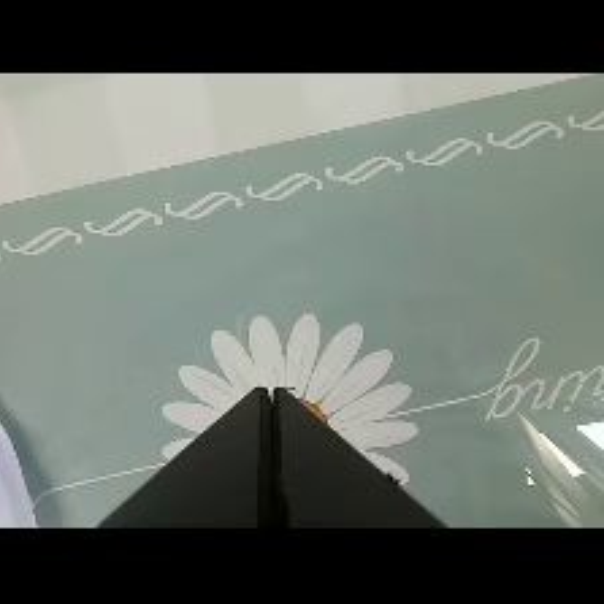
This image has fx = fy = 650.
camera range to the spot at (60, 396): 29.4 centimetres
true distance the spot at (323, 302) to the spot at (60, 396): 12.8 centimetres
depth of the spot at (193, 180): 27.8 centimetres
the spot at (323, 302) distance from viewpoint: 29.6 centimetres
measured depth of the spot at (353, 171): 28.5 centimetres
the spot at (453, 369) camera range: 31.0 centimetres
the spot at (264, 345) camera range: 29.8 centimetres
